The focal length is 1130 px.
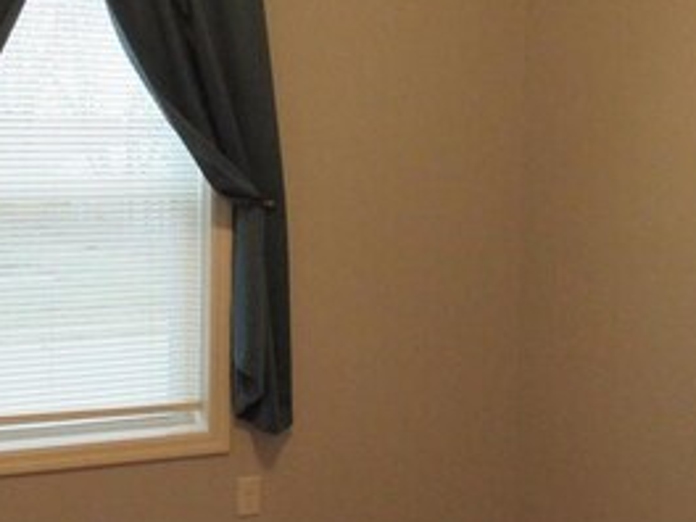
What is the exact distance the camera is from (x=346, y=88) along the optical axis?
362 centimetres

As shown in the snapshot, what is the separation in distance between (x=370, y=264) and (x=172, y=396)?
772 millimetres

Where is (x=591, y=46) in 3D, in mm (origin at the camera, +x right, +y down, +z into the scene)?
(764, -679, 3601)

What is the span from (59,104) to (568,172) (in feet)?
5.40

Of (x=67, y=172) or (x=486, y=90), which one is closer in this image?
(x=67, y=172)

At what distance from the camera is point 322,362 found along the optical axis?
3687 mm

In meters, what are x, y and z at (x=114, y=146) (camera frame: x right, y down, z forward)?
(-0.70, -0.34, 3.32)

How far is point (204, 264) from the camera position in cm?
349

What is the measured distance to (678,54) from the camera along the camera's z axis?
10.7 feet

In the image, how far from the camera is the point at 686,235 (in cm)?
329

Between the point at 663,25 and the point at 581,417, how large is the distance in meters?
1.28

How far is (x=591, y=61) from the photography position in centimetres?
361

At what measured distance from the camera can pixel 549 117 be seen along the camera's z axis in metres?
3.81

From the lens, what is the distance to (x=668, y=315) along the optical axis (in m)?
3.37

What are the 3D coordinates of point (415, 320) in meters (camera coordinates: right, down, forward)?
(0.22, 0.20, 3.82)

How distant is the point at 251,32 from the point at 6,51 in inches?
28.4

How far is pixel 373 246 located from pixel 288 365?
0.49 m

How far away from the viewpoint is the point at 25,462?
129 inches

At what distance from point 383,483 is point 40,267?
4.50ft
